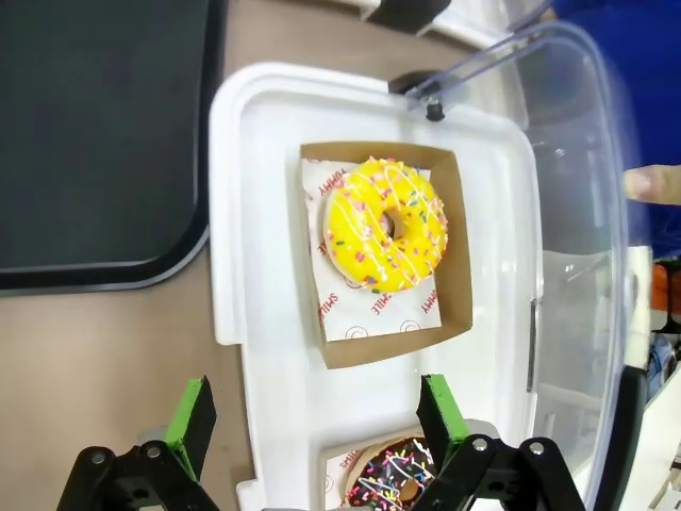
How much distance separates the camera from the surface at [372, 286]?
The surface at [372, 286] sits about 10.0 in away.
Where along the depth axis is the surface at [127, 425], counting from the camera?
It's 8.4 in away.
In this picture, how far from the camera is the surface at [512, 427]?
Somewhere near 14.2 in.
